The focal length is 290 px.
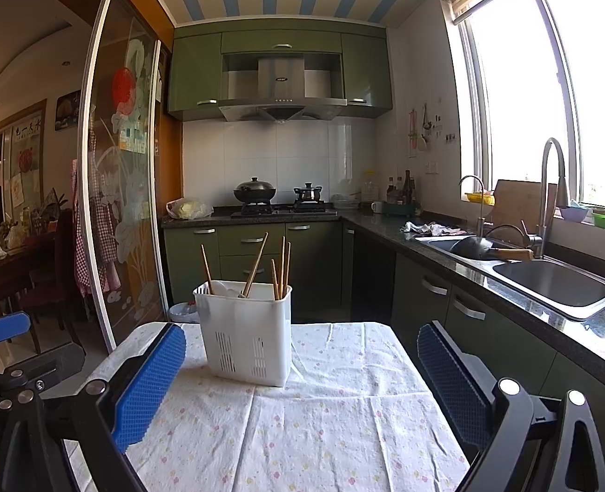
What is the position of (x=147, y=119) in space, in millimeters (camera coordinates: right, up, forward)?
(-1026, 842, 1569)

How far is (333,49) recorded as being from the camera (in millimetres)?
1867

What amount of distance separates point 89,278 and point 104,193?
1.372 feet

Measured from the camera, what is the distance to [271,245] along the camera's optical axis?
198.2 centimetres

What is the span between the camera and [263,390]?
1.340 feet

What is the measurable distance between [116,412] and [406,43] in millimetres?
2475

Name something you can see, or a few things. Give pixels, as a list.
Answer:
- steel sink (553, 286)
- glass sliding door (123, 182)
- utensils (281, 269)

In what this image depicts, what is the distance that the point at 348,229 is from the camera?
184.8cm

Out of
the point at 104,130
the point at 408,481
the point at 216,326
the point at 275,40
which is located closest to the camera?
the point at 408,481

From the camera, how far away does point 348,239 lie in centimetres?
183.7

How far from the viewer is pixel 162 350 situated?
96mm

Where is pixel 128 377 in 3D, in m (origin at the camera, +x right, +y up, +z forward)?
(-0.059, -0.044, 0.076)

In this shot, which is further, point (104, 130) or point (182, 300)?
point (182, 300)

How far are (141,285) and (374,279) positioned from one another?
4.415 ft

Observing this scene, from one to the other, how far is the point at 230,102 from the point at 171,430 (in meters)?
1.993

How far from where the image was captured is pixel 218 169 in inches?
92.51

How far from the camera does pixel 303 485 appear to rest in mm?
238

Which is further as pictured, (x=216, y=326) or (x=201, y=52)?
(x=201, y=52)
